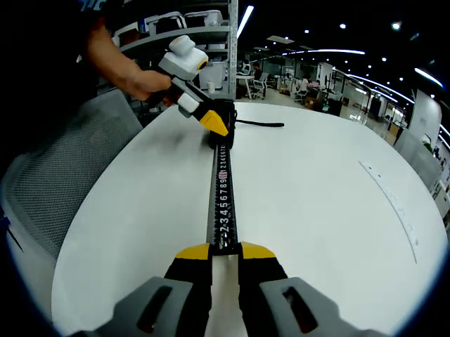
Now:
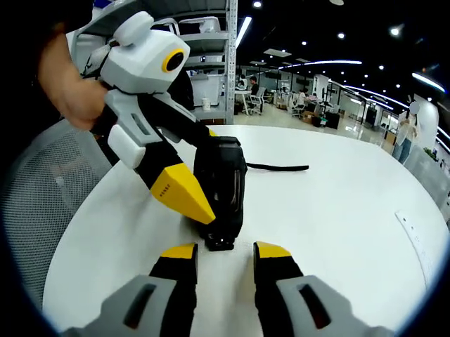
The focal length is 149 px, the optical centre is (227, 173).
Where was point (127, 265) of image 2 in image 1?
[166, 165]
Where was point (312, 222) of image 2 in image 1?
[279, 149]
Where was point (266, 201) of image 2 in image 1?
[250, 138]
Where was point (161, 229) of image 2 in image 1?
[187, 149]
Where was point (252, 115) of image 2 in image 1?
[254, 99]
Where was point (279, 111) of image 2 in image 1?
[282, 96]
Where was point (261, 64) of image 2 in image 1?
[264, 50]
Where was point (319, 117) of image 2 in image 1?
[321, 103]
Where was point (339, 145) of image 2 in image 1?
[321, 119]
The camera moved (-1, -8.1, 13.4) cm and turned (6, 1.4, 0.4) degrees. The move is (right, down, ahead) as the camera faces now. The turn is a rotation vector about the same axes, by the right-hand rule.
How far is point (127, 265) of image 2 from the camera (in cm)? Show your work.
Match in image 1: (166, 165)
Lens distortion: too large to triangulate
Depth by eye ~ 10.4 cm
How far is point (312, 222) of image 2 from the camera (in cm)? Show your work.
Match in image 1: (279, 149)
Lens distortion: too large to triangulate
Depth by eye ~ 15.9 cm
